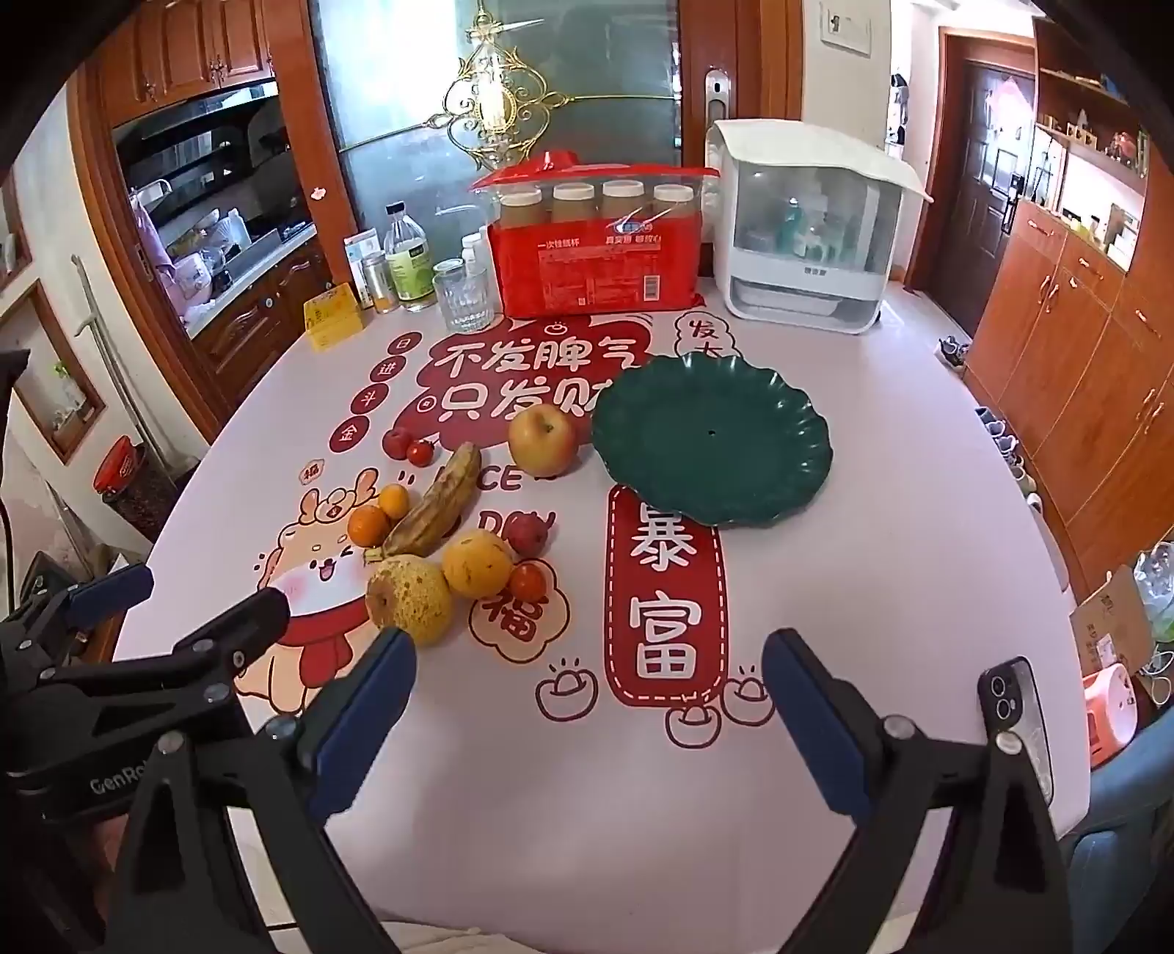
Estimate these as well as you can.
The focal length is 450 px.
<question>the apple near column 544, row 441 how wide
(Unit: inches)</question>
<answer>2.5 in</answer>
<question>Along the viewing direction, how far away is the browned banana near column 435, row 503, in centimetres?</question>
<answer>37.4 cm</answer>
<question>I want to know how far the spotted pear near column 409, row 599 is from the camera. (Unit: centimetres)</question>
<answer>29.4 cm</answer>
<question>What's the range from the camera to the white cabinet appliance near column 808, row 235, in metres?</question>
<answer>0.472 m</answer>
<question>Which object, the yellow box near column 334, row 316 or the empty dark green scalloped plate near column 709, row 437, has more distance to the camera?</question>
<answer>The yellow box</answer>
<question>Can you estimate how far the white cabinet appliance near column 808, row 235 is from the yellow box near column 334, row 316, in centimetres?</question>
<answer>74.9 cm</answer>
